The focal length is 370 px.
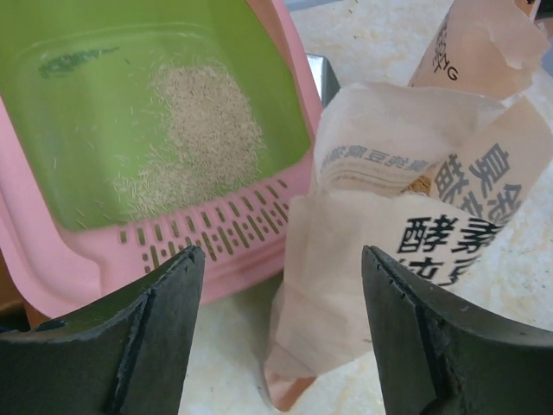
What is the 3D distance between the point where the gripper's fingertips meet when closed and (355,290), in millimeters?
55

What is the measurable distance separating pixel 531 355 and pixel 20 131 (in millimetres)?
428

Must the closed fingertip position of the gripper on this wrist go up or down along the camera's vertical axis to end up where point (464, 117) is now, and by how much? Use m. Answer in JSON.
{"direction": "up", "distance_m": 0.060}

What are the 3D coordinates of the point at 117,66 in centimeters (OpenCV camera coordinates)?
(-18.5, -16.4, 43.3)

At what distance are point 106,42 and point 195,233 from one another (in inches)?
11.97

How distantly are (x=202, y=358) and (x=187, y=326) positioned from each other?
0.731 feet

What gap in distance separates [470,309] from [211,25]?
47.2 cm

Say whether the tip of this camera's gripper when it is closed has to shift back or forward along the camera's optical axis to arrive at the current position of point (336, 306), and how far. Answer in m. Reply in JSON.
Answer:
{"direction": "forward", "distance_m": 0.046}

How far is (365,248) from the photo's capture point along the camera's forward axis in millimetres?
149

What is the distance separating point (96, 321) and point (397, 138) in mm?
141

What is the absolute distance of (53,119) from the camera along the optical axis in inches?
15.28

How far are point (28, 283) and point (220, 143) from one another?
0.756 feet

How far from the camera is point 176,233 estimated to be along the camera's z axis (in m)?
0.28

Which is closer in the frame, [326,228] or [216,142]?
[326,228]

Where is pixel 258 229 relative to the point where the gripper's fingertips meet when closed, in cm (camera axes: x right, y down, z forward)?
(-1.6, -0.2, 14.0)

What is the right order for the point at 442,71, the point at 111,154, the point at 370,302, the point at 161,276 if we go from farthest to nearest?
the point at 111,154 → the point at 442,71 → the point at 370,302 → the point at 161,276

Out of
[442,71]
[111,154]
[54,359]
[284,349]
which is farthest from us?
[111,154]

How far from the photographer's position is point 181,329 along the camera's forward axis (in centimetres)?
11.9

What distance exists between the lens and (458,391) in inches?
2.64

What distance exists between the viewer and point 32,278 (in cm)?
24.5

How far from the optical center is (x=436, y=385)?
0.08m

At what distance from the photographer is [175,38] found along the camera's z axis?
469 millimetres

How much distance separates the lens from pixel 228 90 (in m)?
0.45

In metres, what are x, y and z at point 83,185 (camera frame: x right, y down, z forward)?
(-0.188, -0.022, 0.365)

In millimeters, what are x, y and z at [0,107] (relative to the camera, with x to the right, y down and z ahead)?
(-178, -64, 241)

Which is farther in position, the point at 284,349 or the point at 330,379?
the point at 330,379

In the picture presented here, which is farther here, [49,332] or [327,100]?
[327,100]
